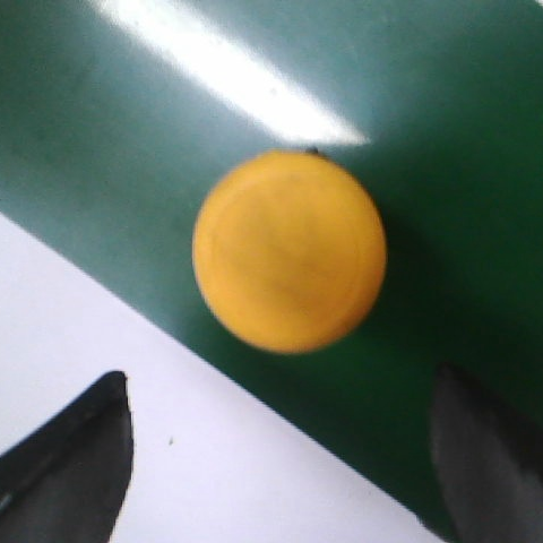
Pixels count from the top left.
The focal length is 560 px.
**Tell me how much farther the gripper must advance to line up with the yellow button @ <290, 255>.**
0.016 metres

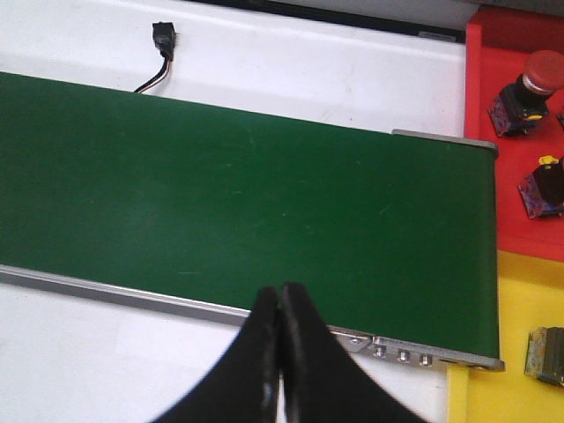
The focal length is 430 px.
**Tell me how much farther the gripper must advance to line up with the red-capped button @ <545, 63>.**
0.261 metres

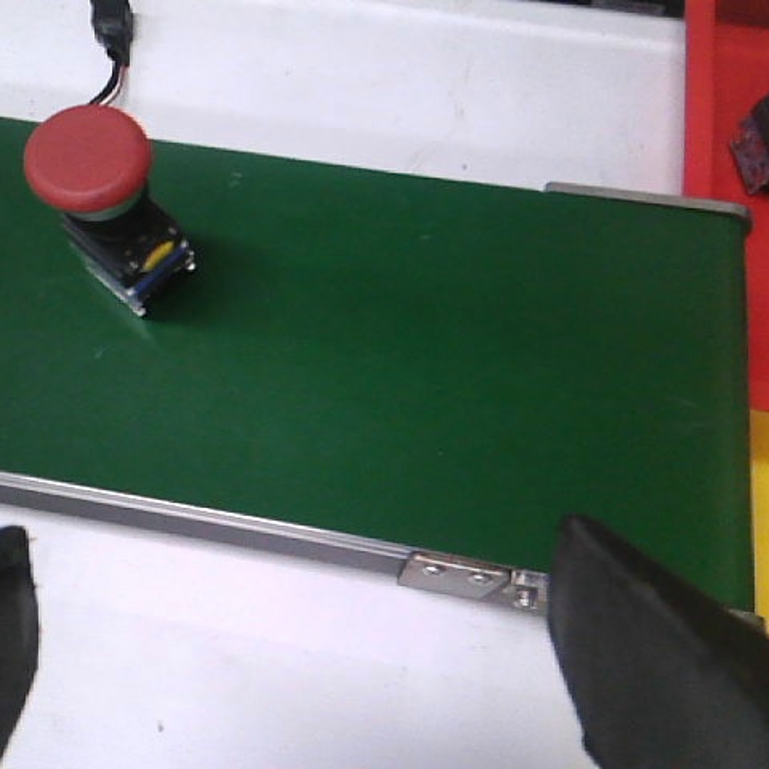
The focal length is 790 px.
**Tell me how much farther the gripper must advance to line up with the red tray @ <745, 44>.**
0.356 metres

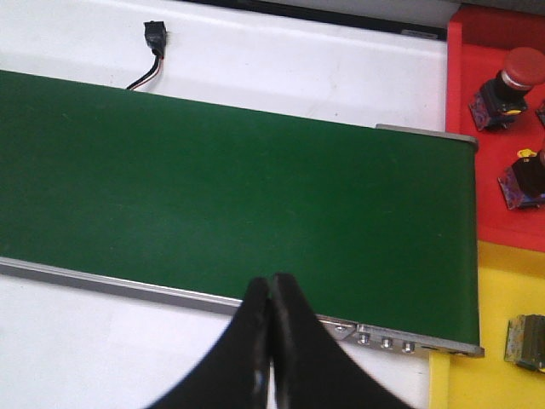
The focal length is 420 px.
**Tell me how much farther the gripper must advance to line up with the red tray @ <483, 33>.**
0.368 metres

